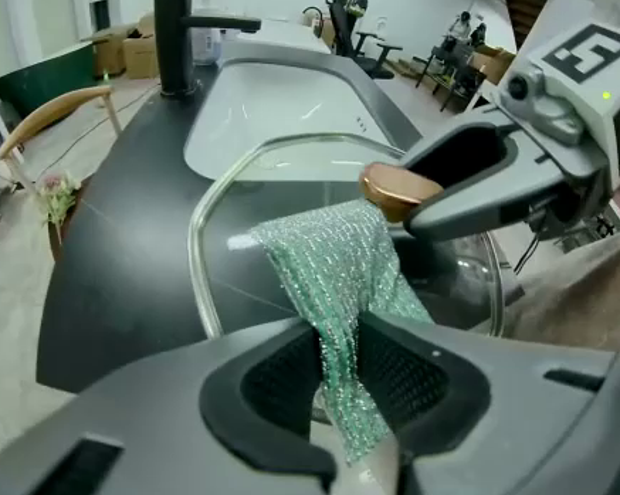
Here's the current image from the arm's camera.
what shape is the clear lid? it's a rounded shape with a rim running around the edge.
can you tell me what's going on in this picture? a gripper is holding a sparkly green cloth against a clear glass lid while another robot gripper holds the lid by its brown knob over a dark table.
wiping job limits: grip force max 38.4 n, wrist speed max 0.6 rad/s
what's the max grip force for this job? 38.4 n
Are the camera and the handle located at 399,189 more than 5 centimeters apart? (Y/N) Y
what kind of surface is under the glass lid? a dark table top
